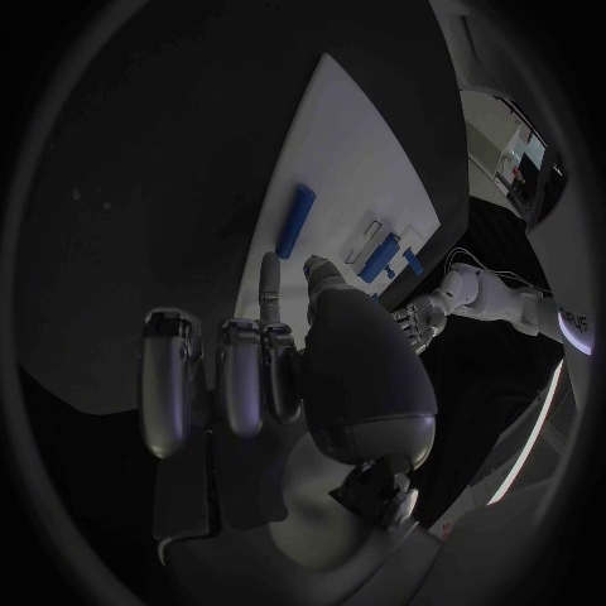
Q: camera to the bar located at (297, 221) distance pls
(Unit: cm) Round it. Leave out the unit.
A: 12
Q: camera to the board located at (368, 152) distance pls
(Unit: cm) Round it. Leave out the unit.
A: 11
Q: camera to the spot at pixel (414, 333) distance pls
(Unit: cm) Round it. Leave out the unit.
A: 35
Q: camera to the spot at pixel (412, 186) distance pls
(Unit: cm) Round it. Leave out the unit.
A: 16
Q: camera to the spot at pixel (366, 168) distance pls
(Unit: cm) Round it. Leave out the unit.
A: 12
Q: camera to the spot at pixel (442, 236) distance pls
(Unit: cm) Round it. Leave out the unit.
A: 35
